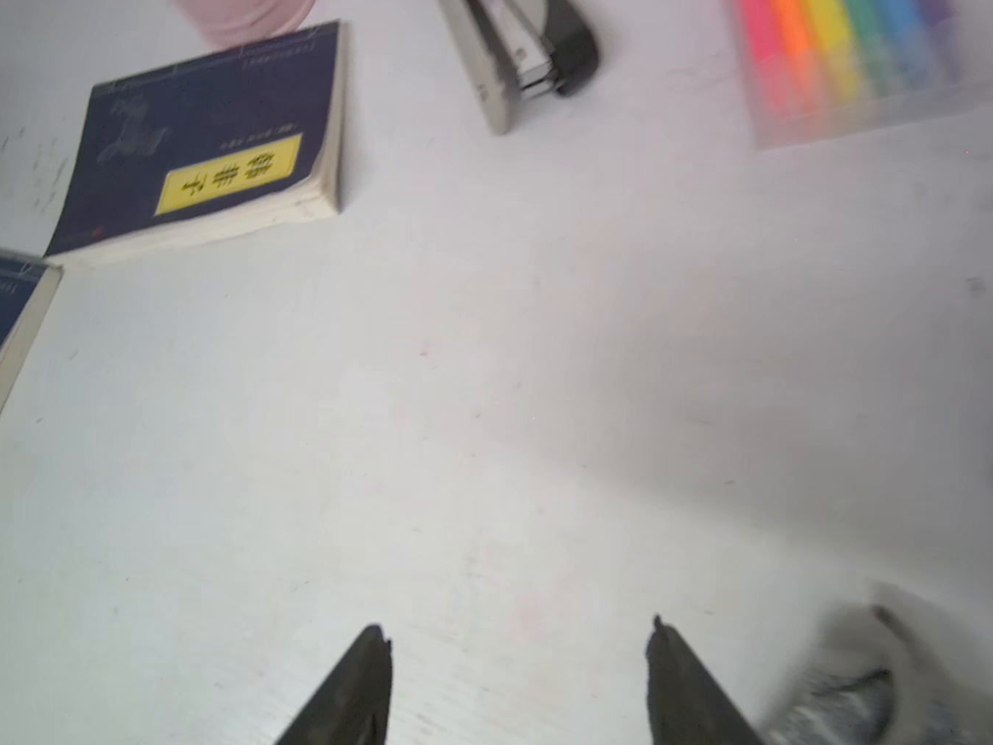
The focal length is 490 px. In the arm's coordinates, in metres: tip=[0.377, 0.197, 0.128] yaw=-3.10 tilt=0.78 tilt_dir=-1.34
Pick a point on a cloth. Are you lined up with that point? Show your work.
Cloth: pixel (944, 735)
Going straight down, the gripper lands at: (556, 592)
Error right in the image: about 0.128 m
Error up in the image: about -0.037 m
Image right, in the arm's axes = (cos(yaw), sin(yaw)) = (cos(-3.10), sin(-3.10)) = (-0.999, -0.042)
Image up, in the arm's axes = (-sin(yaw), cos(yaw)) = (0.042, -0.999)
Move = error right * image right + error up * image up = 0.128 * (-0.999, -0.042) + (-0.037) * (0.042, -0.999) = (-0.129, 0.032) m
Target = tip + move = (0.377, 0.197) + (-0.129, 0.032) = (0.248, 0.229) m
Distance to move = sqrt((-0.129)^2 + 0.032^2) = 0.133 m
Lined up (within 0.02 m)? 0.133 >= 0.02, so no
